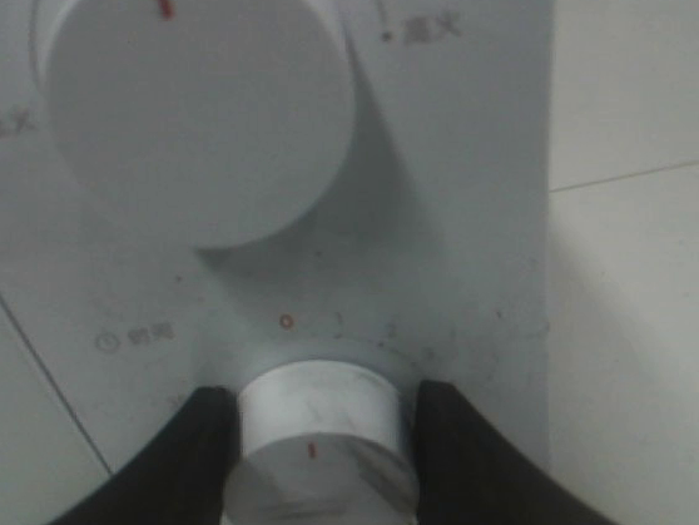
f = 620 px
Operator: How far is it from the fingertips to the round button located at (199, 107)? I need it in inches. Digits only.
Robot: 2.8
